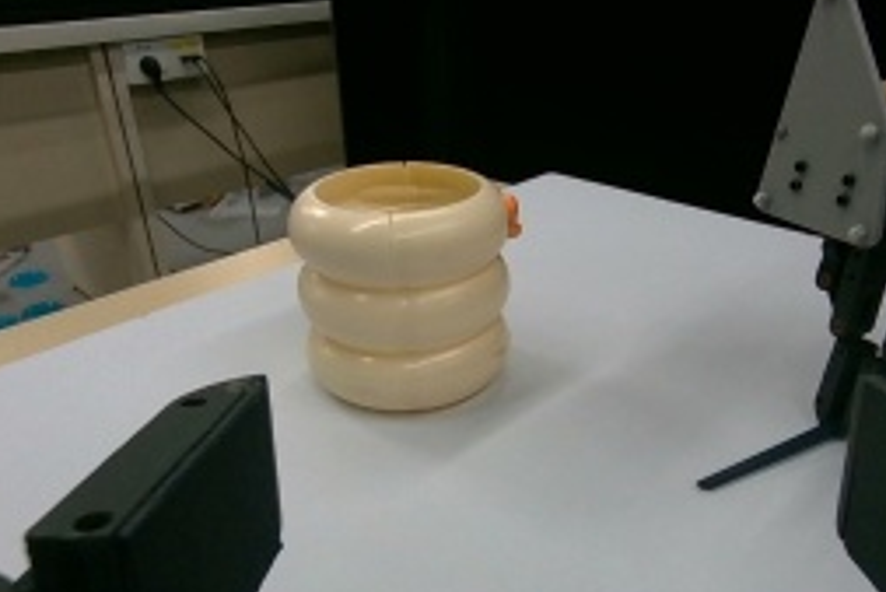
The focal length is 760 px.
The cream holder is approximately 98 mm in width.
